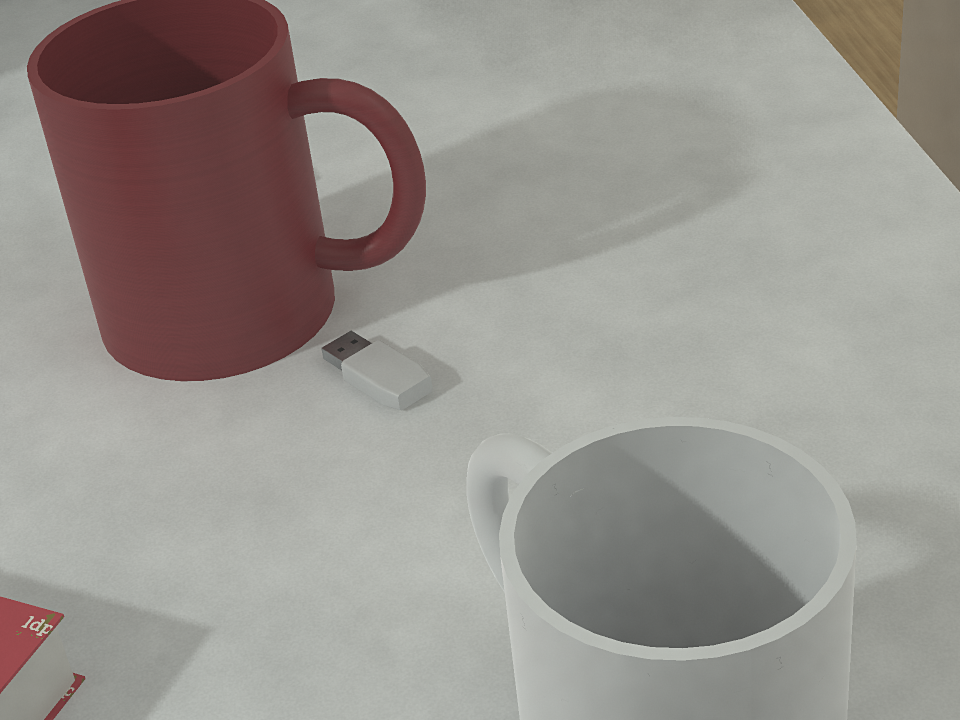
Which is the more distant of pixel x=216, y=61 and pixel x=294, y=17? pixel x=294, y=17
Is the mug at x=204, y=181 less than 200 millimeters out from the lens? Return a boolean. false
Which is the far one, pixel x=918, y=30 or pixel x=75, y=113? pixel x=918, y=30
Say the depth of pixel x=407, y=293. approximately 548 millimeters
